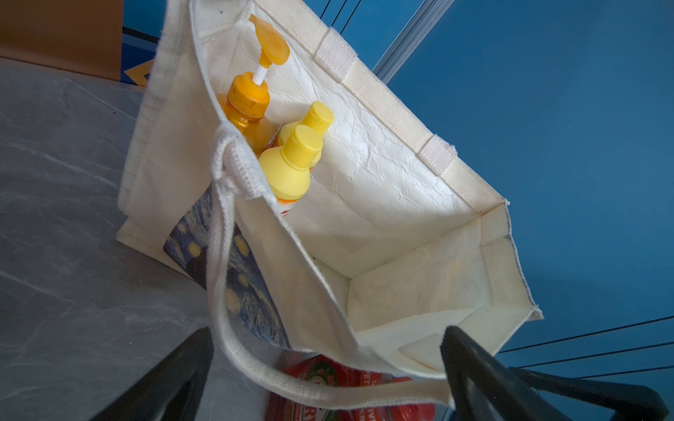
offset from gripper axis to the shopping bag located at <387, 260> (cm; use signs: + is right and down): (10, 17)
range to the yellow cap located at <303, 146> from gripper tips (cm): 15
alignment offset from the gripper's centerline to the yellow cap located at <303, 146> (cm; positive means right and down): (-2, -4)
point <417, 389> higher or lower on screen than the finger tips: lower
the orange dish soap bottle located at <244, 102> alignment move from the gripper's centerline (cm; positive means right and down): (-8, -7)
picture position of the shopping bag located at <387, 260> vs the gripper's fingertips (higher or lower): higher
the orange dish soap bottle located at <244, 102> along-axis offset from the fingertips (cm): 17
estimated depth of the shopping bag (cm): 40
